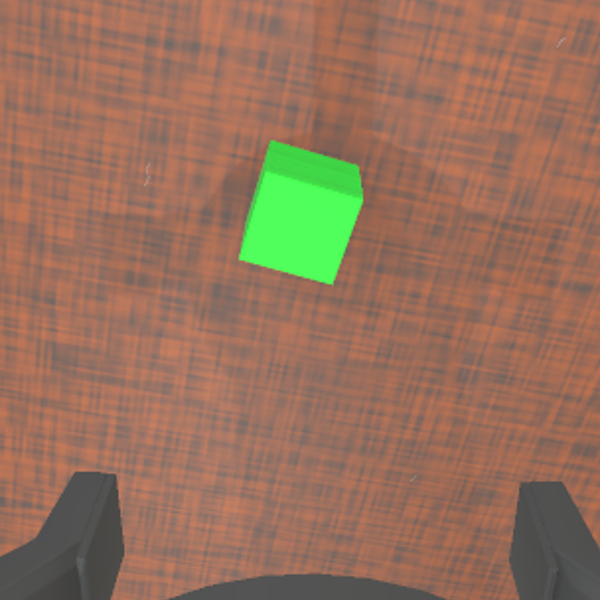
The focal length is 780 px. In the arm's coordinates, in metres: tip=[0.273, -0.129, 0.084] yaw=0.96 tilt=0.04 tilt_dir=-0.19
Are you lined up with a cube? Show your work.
Cube: at (302, 212)
Where the gripper would land: (315, 216)
Error right in the image ≈ -0.005 m
Error up in the image ≈ 0.002 m
Image right, in the arm's axes = (cos(yaw), sin(yaw)) = (cos(0.96), sin(0.96)) = (0.574, 0.819)
Image up, in the arm's axes = (-sin(yaw), cos(yaw)) = (-0.819, 0.574)
Move = error right × image right + error up × image up = -0.005 × (0.574, 0.819) + 0.002 × (-0.819, 0.574) = (-0.005, -0.003) m
Goal = tip + move = (0.273, -0.129) + (-0.005, -0.003) = (0.268, -0.132) m
Distance to move = √((-0.005)² + (-0.003)²) = 0.006 m
Lined up (within 0.02 m)? 0.006 < 0.02, so yes
